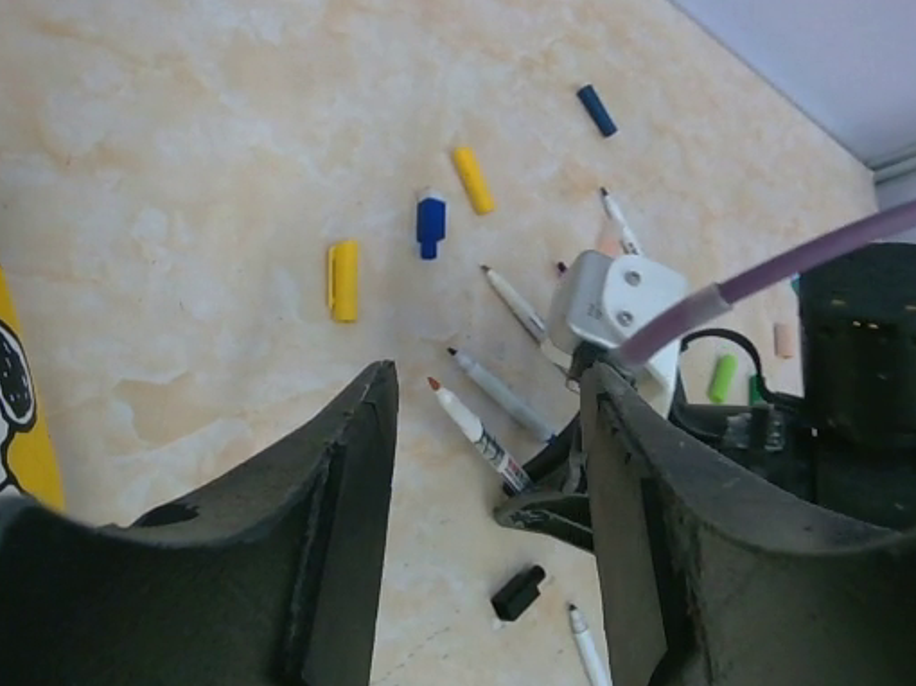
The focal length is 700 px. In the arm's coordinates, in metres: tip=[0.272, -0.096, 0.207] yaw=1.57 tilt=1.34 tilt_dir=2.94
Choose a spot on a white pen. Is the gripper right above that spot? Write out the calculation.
White pen: pixel (502, 394)
Where the gripper would land: (203, 480)
Error right in the image ≈ 0.154 m
Error up in the image ≈ 0.060 m
Image right, in the arm's axes = (cos(yaw), sin(yaw)) = (cos(1.57), sin(1.57)) = (0.001, 1.000)
Image up, in the arm's axes = (-sin(yaw), cos(yaw)) = (-1.000, 0.001)
Move = error right · image right + error up · image up = 0.154 · (0.001, 1.000) + 0.060 · (-1.000, 0.001) = (-0.060, 0.154) m
Goal = tip + move = (0.272, -0.096) + (-0.060, 0.154) = (0.212, 0.058) m
Length of the move = √((-0.060)² + 0.154²) = 0.165 m
Lined up (within 0.02 m)? 0.165 ≥ 0.02, so no
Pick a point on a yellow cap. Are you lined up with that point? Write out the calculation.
Yellow cap: pixel (473, 182)
Where the gripper would land: (203, 480)
Error right in the image ≈ 0.127 m
Error up in the image ≈ 0.185 m
Image right, in the arm's axes = (cos(yaw), sin(yaw)) = (cos(1.57), sin(1.57)) = (0.001, 1.000)
Image up, in the arm's axes = (-sin(yaw), cos(yaw)) = (-1.000, 0.001)
Move = error right · image right + error up · image up = 0.127 · (0.001, 1.000) + 0.185 · (-1.000, 0.001) = (-0.185, 0.127) m
Goal = tip + move = (0.272, -0.096) + (-0.185, 0.127) = (0.087, 0.031) m
Length of the move = √((-0.185)² + 0.127²) = 0.224 m
Lined up (within 0.02 m)? 0.224 ≥ 0.02, so no
